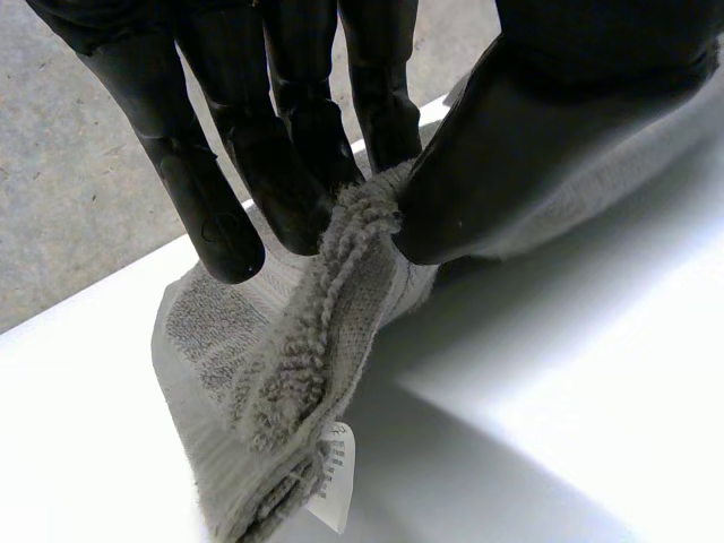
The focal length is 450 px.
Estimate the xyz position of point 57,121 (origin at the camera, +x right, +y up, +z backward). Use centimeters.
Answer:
(-38.8, 19.5, -55.7)

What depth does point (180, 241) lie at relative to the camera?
0.64 metres

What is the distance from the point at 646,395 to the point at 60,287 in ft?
2.17

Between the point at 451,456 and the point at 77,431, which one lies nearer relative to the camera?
the point at 451,456

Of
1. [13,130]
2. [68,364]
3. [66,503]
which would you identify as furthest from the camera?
[13,130]

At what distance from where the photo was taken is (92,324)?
0.51 metres

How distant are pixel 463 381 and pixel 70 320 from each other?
0.48 metres

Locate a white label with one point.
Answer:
[333,474]

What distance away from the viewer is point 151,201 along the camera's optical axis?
63.2 centimetres

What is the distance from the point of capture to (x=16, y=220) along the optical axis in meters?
0.55

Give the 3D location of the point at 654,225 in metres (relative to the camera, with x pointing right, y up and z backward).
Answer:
(0.248, 0.042, -0.375)

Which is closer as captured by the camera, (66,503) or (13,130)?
(66,503)

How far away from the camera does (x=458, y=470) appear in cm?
25.6

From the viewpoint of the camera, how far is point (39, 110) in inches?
21.47

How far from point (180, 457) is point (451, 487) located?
0.20 metres

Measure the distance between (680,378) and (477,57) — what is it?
854mm

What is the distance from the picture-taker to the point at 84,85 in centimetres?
56.6

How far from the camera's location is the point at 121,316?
0.51 meters
